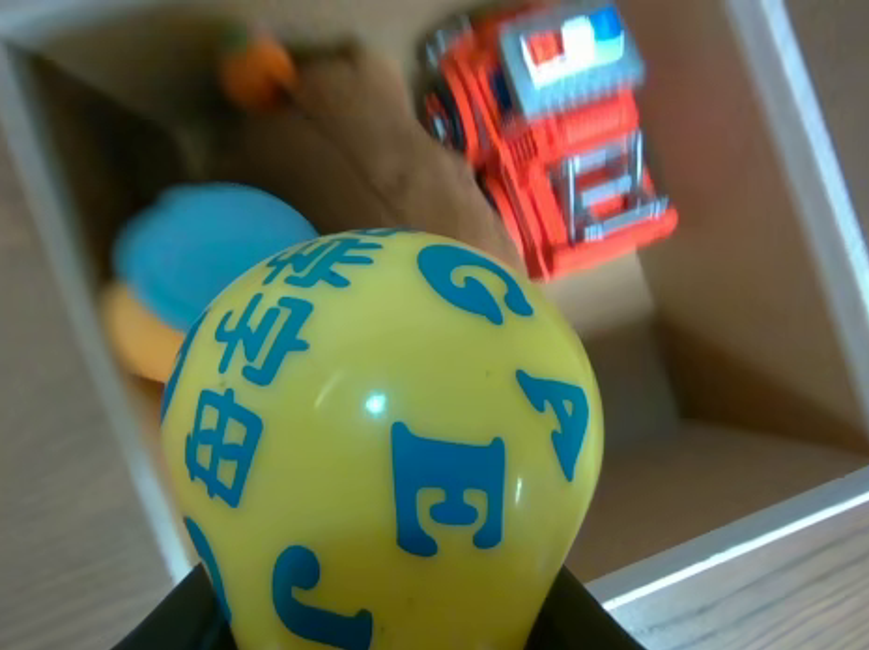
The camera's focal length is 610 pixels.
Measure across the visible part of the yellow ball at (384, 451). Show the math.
Actual span: about 4.7 cm
Edges: (165, 451), (600, 451)
Span in pixels = 600 - 165 = 435 px
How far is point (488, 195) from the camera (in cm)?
19.3
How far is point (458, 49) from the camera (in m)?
0.203
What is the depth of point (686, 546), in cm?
16.4
